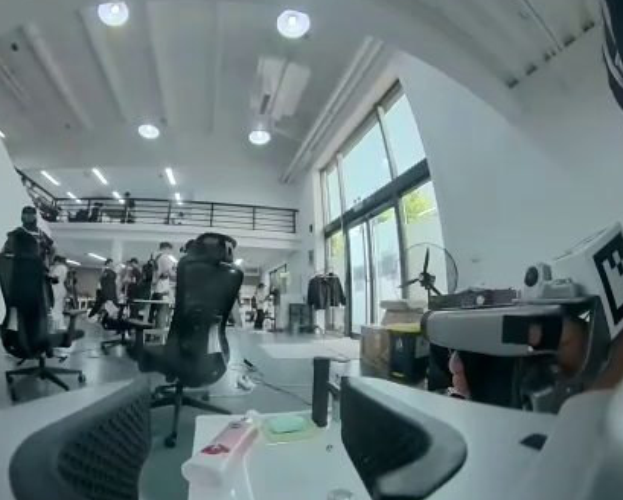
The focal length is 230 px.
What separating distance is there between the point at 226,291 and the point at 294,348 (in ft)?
9.579

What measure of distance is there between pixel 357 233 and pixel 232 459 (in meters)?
5.274

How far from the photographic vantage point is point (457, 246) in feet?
8.904

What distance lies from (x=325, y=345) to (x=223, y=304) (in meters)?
3.348

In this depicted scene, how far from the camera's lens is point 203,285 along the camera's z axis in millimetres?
1137

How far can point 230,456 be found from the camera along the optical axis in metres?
0.293

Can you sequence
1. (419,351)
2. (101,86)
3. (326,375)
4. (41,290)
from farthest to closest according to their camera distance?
(101,86)
(419,351)
(41,290)
(326,375)

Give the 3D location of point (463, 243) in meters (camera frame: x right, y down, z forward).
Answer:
(1.810, -0.102, 2.638)

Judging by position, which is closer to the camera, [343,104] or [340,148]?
[343,104]

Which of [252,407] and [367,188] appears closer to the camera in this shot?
[252,407]

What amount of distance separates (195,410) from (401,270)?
3660 mm

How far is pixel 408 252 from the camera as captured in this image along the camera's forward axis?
3831mm

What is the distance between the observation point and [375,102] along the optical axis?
4.450 m

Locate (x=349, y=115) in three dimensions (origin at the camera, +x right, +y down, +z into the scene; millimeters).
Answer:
(909, -2888, 4765)

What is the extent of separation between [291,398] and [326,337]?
342.3 centimetres

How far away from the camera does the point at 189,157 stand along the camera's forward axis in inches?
238.30

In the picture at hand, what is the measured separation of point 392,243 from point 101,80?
24.250 feet

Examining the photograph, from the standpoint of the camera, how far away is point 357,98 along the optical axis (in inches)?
174.03

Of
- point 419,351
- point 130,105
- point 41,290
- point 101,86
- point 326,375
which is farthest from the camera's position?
point 130,105

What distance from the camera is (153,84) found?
411.6 centimetres

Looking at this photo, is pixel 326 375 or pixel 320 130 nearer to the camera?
pixel 326 375

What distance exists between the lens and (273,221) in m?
6.953

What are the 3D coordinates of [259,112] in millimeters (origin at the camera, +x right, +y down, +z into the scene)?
(-1007, -3057, 4637)
